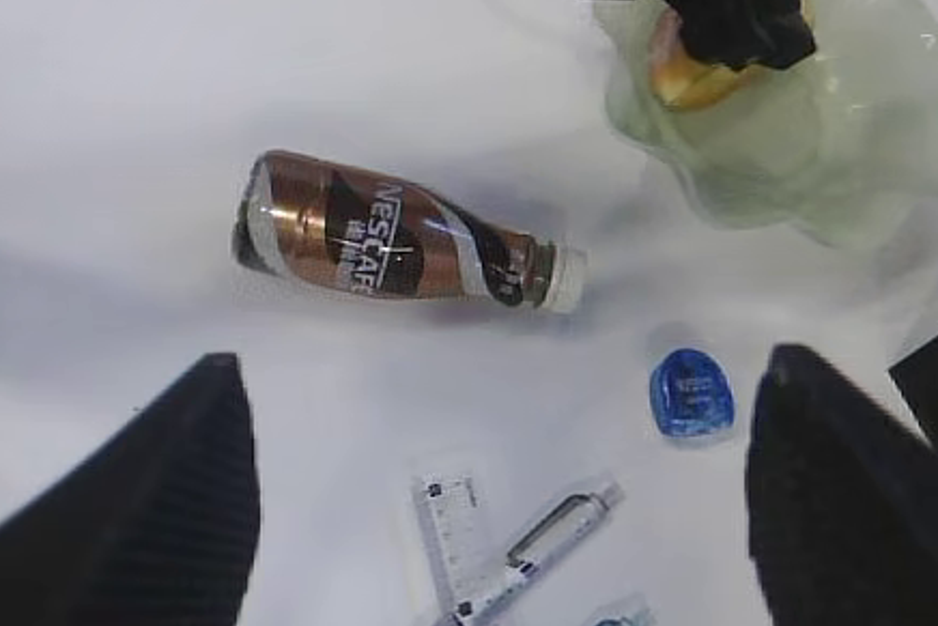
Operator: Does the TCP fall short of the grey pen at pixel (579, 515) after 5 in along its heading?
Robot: Yes.
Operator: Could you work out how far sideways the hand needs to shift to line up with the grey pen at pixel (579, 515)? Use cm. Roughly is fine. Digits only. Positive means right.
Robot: 4
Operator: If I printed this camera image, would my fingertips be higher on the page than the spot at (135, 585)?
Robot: Yes.
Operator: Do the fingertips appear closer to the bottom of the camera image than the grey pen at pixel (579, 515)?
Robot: No.
